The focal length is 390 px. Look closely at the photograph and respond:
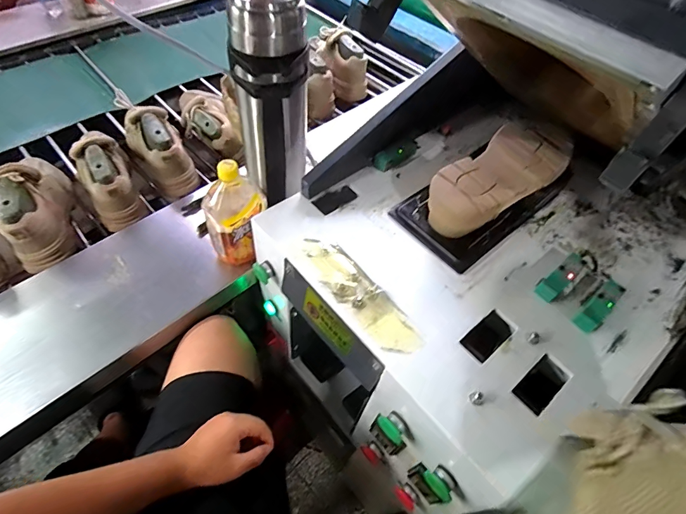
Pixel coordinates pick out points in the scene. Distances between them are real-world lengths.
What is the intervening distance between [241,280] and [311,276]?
0.722 feet

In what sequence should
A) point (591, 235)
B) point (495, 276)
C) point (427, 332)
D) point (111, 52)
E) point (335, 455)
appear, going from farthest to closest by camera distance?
1. point (111, 52)
2. point (335, 455)
3. point (591, 235)
4. point (495, 276)
5. point (427, 332)

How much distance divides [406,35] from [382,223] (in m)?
1.17

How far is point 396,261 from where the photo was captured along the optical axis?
583 millimetres

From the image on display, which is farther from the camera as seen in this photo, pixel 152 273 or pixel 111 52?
pixel 111 52

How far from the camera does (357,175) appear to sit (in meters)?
0.68

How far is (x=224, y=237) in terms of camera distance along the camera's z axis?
649mm

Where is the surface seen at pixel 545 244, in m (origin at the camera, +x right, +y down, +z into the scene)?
(0.316, -0.020, 0.631)

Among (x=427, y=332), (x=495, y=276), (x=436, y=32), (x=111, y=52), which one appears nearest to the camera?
(x=427, y=332)

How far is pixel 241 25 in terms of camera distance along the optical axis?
0.50m

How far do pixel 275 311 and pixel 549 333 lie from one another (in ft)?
1.53

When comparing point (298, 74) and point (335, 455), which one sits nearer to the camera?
point (298, 74)

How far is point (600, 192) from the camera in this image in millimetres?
713

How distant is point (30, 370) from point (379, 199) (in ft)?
2.02

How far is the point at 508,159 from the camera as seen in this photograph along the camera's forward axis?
2.023 feet

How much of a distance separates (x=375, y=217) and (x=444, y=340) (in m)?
0.22

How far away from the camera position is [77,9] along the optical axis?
4.281ft

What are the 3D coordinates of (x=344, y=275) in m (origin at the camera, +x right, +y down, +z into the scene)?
(0.002, 0.025, 0.552)

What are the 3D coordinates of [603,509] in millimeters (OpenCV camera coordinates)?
(204, 199, 318)

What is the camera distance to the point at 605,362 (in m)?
0.52

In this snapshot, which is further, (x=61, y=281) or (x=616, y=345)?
(x=61, y=281)

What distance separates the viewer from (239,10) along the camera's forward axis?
488 mm

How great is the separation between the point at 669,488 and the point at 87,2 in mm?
1847
